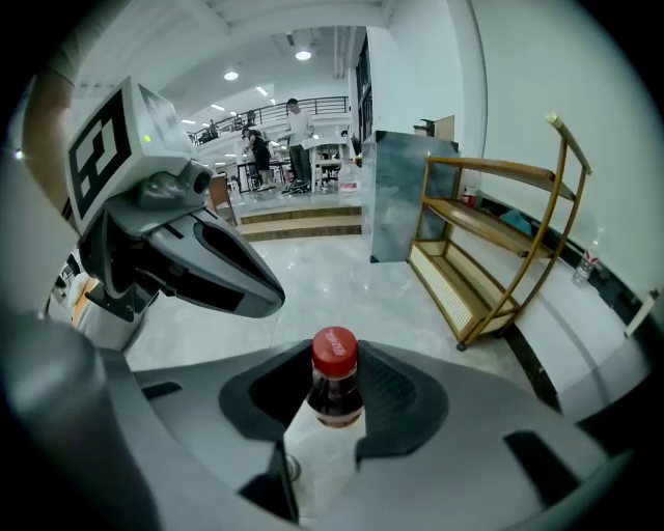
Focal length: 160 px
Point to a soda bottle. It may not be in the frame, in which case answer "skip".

(x=334, y=393)

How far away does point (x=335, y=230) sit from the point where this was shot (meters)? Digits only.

1.57

